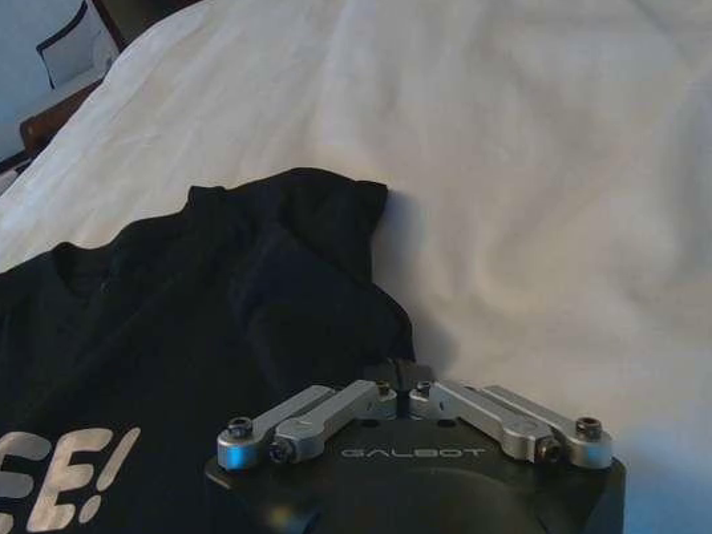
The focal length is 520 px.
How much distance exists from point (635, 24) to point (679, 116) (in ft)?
0.360

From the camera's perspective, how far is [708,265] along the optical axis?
19.1 cm

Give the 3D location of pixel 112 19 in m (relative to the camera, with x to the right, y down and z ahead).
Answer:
(-1.196, -1.218, 2.543)

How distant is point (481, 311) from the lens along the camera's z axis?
0.246m

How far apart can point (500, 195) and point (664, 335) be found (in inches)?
5.14

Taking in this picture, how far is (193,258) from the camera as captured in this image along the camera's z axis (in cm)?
37.8

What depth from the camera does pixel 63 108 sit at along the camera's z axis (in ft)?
5.015

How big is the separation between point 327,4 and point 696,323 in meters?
0.652

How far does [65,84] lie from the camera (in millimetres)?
3360

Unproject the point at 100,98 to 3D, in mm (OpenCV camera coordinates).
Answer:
(-484, -319, 987)

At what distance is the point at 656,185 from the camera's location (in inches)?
9.08

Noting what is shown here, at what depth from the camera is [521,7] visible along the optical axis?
41.1 cm

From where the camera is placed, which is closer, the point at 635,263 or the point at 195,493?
the point at 635,263

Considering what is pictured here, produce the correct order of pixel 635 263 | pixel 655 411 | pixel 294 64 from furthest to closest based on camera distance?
pixel 294 64 → pixel 635 263 → pixel 655 411

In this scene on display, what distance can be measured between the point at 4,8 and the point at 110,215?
3.675 metres

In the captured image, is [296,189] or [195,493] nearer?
[195,493]

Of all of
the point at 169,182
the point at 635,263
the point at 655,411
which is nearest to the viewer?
the point at 655,411

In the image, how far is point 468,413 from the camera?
0.145 metres

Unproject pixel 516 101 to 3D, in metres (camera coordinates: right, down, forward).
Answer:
(0.105, -0.109, 0.336)

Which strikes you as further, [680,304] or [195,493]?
[195,493]

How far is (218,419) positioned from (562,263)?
0.185 metres

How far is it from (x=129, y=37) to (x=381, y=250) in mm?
2859

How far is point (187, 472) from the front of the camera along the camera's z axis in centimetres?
25.3
